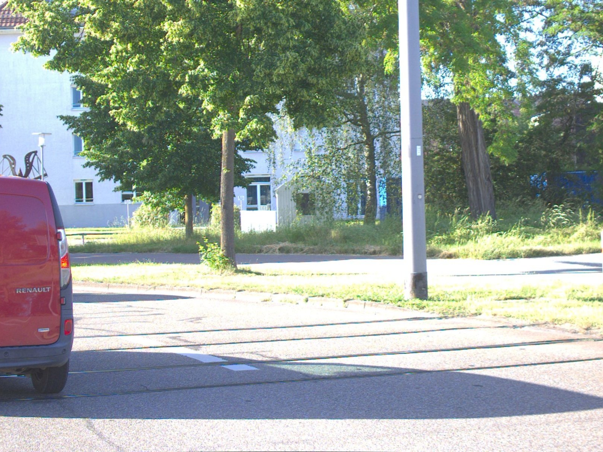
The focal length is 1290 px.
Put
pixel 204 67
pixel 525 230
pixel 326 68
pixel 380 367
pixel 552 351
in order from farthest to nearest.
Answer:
1. pixel 525 230
2. pixel 204 67
3. pixel 326 68
4. pixel 552 351
5. pixel 380 367

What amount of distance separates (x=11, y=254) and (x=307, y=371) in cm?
333

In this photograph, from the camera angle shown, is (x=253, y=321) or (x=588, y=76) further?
(x=588, y=76)

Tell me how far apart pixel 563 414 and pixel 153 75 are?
720 inches

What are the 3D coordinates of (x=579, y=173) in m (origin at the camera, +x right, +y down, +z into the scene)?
(9.30, -1.73, 43.45)

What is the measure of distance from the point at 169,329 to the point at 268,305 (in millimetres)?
3878

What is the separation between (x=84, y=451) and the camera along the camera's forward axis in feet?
26.2

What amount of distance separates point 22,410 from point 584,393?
435 centimetres

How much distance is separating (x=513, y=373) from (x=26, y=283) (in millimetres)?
4445

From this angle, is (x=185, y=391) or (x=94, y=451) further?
(x=185, y=391)

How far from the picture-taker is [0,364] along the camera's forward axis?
9236 mm

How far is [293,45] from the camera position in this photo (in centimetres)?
2283

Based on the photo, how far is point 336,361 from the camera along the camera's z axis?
12.3 m

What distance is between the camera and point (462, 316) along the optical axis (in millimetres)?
16988

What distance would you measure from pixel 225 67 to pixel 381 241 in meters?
10.0

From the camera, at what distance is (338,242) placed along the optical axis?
3300cm

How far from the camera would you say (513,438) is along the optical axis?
8.28 m

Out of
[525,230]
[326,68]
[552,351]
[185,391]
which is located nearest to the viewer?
[185,391]

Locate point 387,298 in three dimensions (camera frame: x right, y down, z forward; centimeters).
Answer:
(126, 104, 1883)

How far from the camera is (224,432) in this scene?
856 centimetres

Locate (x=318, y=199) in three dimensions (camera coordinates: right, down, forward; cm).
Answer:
(63, -99, 4836)

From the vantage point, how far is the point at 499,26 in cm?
2847
